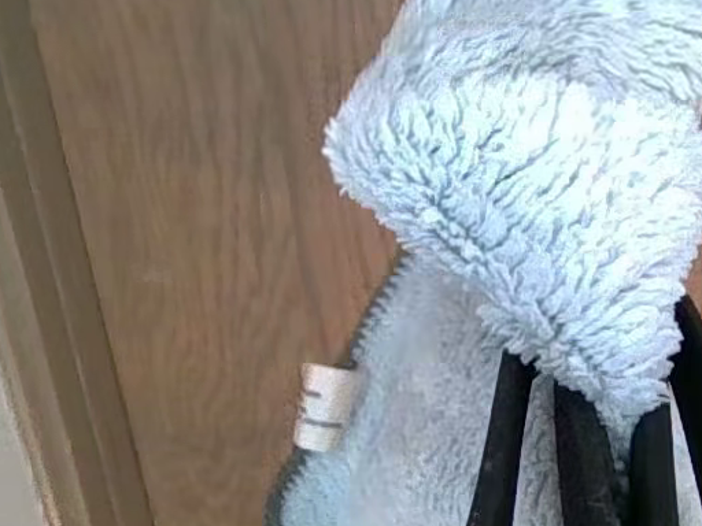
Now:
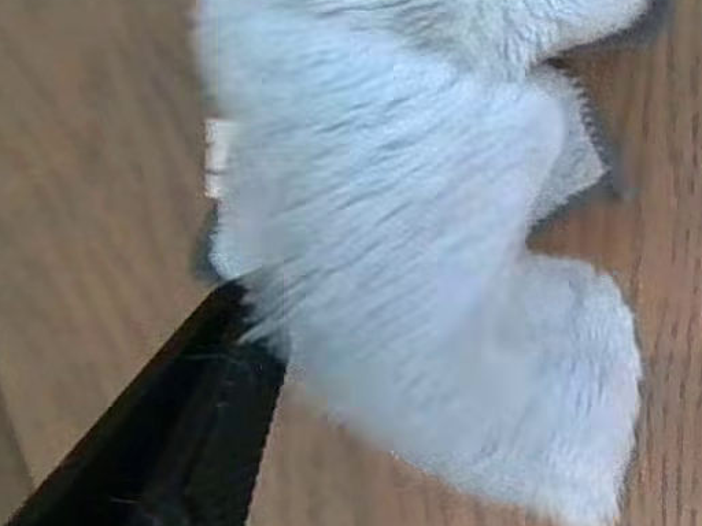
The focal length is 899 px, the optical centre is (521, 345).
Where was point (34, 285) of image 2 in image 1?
[87, 16]
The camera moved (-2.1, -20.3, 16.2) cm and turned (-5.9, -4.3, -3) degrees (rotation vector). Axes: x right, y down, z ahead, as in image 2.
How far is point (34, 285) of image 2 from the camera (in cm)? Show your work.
In image 1: (87, 16)
Lens distortion: small
Without the rotation = (87, 16) rotated by (5.9, 4.3, 3) degrees = (170, -102)
Parallax in y = -102 − 285 = -387 px
Pixels from centre = -102 − 345 = -447 px
Depth = (focal length × move down − pixels from centre × move ahead) / parallax = (899 × (-20.3) − (-447) × 16.2) / (-387) = (-18249.7 − (-7241.4)) / (-387) = -11008.3 / (-387) = 28.4 cm
